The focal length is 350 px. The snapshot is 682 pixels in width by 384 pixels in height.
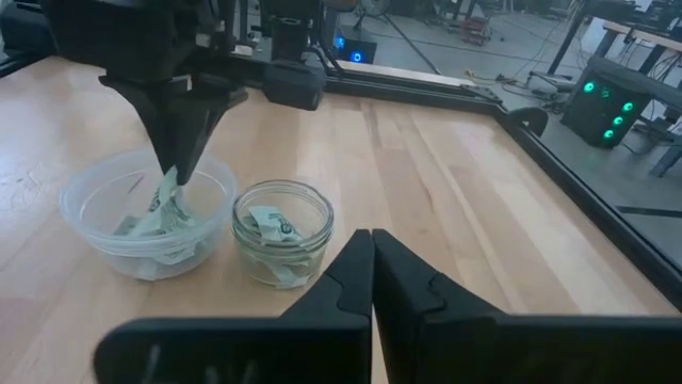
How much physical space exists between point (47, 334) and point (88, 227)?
6.4 cm

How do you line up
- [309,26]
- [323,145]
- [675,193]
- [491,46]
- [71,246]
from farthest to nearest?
[491,46], [675,193], [309,26], [323,145], [71,246]

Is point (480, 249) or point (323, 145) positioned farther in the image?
point (323, 145)

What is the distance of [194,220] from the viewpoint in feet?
0.908

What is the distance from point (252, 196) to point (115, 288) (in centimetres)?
10.6

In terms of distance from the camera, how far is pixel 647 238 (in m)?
0.344

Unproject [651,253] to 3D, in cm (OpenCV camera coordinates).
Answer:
(29.8, 5.9, 32.7)

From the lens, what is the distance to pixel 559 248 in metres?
0.343

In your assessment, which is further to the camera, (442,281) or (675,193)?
(675,193)

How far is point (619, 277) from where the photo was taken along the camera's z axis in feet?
1.051

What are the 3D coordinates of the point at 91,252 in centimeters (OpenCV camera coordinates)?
(-17.7, 4.3, 24.5)

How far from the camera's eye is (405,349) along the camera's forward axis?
0.070 m

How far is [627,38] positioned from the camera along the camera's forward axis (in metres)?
3.046

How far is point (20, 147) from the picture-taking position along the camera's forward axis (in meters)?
0.326

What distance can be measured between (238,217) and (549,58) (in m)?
4.600

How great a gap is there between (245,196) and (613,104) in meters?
3.500

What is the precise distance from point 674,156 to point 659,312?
3200 mm

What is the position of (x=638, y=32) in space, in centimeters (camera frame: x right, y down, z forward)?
(249.5, -132.3, 285.5)

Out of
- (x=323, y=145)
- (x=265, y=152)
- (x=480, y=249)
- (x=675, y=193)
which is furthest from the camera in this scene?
(x=675, y=193)

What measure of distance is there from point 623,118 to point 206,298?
3542mm

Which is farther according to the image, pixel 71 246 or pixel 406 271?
pixel 71 246

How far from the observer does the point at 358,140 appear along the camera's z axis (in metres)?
0.452

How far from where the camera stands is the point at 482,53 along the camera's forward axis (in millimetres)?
4086
